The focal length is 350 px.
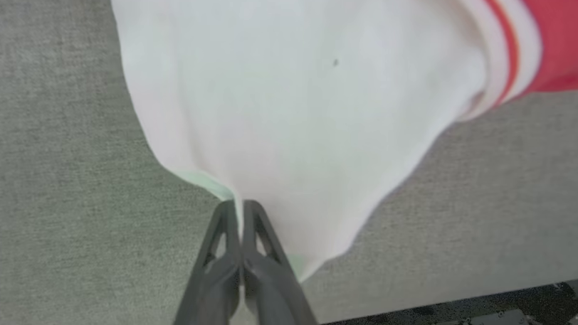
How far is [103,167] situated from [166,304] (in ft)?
0.23

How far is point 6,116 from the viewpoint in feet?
0.41

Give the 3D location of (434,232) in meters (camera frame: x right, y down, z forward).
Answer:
(0.068, 0.033, 0.175)

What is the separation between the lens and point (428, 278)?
18.0cm

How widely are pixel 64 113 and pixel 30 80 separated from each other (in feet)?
0.06

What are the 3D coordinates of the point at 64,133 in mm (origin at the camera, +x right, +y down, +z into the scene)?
(-92, -12, 132)

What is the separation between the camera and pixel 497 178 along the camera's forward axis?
0.577 feet

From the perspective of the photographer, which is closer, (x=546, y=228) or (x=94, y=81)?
(x=94, y=81)

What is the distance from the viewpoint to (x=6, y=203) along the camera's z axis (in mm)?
133

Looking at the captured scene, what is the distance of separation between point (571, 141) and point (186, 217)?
0.18m

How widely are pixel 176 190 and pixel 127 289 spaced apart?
0.171 feet

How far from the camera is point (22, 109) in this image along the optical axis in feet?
0.41

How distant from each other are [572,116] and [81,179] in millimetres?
226

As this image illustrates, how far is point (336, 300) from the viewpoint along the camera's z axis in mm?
174

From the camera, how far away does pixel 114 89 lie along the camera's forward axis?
0.433 feet

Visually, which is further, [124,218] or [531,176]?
[531,176]

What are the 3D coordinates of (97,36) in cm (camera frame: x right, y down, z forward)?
(-7.4, -4.9, 12.6)

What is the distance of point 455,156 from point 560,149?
0.06 metres

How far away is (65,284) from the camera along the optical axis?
145 mm

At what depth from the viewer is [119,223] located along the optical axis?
0.474 ft

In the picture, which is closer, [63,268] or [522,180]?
[63,268]
